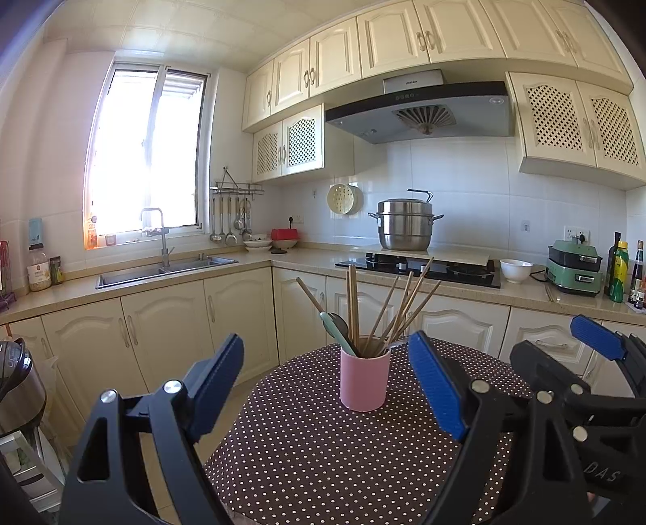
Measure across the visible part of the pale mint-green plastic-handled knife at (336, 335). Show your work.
Real size ≈ 8.2 cm
Edge pixels: (320, 312), (350, 355)
Apparent size = √((350 − 320)² + (355 − 312)²) = 52 px
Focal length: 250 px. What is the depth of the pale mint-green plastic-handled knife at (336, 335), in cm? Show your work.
Depth = focal length × real size / apparent size = 250 × 8.2 / 52 = 39.4 cm
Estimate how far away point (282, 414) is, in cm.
36.1
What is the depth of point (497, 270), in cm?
99.7
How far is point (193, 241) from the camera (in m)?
1.57
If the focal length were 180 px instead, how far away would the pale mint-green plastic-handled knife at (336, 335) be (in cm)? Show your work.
Depth = focal length × real size / apparent size = 180 × 8.2 / 52 = 28.4 cm
